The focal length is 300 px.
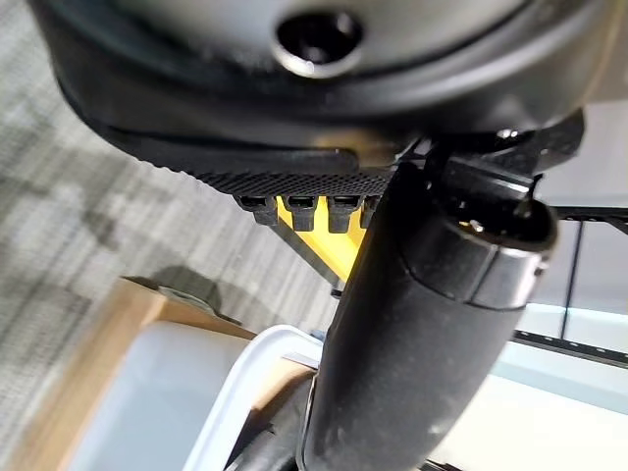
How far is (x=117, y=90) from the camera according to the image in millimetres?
48

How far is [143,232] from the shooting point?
61.0cm

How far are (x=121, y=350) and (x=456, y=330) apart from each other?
60.2 centimetres

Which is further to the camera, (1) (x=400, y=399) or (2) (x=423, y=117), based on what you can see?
(1) (x=400, y=399)

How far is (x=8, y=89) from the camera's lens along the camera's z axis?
1.429 ft

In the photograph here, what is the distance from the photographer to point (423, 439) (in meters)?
0.080

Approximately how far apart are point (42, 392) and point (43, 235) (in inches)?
10.85

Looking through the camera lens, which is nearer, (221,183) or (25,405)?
(221,183)

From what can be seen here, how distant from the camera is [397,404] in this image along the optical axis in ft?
0.246

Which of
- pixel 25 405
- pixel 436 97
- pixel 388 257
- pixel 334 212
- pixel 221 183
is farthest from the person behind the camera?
pixel 25 405

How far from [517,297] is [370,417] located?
47 millimetres

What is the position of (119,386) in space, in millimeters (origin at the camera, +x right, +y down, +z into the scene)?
(-328, 217, 466)

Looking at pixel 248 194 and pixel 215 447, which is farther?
pixel 215 447

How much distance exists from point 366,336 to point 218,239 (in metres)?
0.725

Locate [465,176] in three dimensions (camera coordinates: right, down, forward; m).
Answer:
(0.028, -0.015, 0.061)

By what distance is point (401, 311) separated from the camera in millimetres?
66

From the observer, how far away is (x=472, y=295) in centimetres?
6.1

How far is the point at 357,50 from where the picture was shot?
4.3 cm

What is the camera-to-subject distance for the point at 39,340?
0.505 meters

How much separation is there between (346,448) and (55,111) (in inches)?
26.29

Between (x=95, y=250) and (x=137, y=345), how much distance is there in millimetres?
207

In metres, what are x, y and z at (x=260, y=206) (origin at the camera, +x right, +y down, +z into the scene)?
(-0.038, -0.024, 0.167)

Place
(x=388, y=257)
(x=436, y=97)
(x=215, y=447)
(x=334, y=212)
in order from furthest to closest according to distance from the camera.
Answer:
(x=215, y=447), (x=334, y=212), (x=388, y=257), (x=436, y=97)
